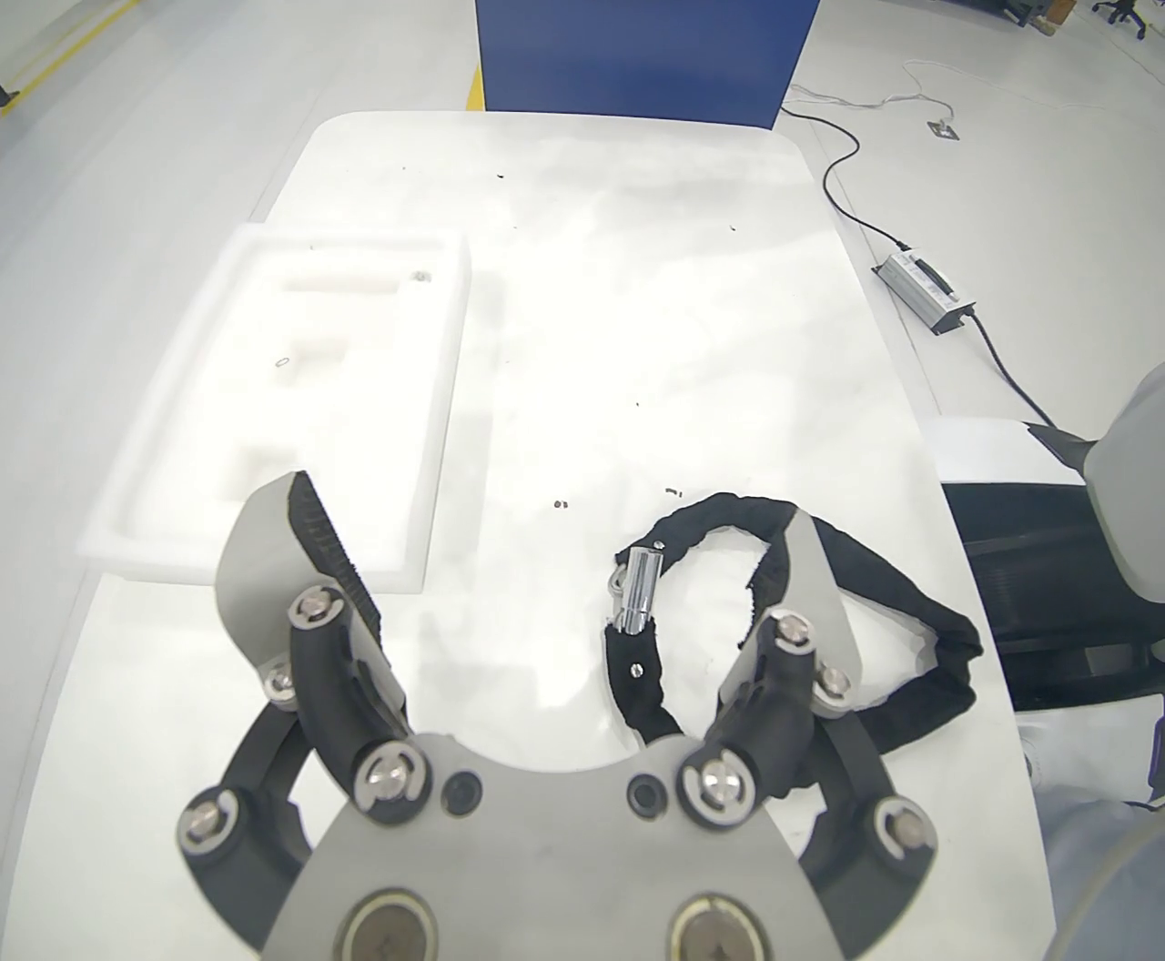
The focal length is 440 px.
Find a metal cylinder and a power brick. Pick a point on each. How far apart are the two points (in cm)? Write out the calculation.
Metal cylinder: at (637, 588), depth ≈ 24.7 cm
Power brick: at (921, 290), depth ≈ 118.9 cm
Difference across the image ≈ 117.9 cm
Depth difference = 118.9 − 24.7 = 94.2 cm
Total distance = √(difference across the image² + depth difference²) = √(117.9² + 94.2²) = 150.9 cm
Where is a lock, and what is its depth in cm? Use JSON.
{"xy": [633, 680], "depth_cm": 24.0}
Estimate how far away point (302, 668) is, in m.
0.07
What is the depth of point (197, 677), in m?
0.25
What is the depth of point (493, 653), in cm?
26.3
